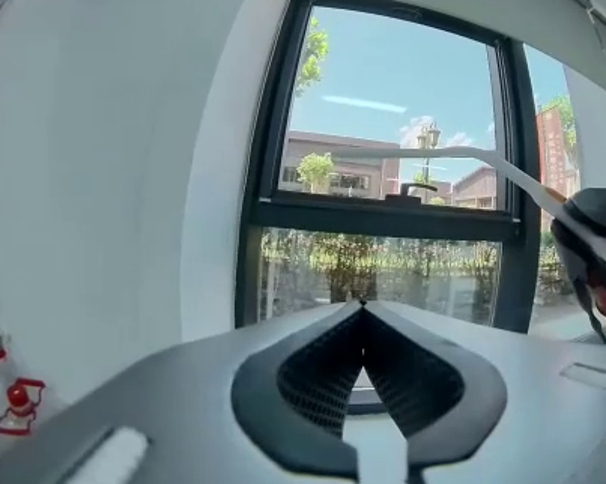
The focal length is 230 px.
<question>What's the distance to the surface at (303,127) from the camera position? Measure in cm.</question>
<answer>61.1 centimeters</answer>
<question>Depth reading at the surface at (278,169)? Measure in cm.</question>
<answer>60.6 centimeters</answer>
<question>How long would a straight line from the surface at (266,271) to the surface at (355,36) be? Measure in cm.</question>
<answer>81.3 centimeters</answer>
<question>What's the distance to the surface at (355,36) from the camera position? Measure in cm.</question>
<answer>54.6 centimeters</answer>
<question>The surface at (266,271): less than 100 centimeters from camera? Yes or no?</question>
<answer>Yes</answer>
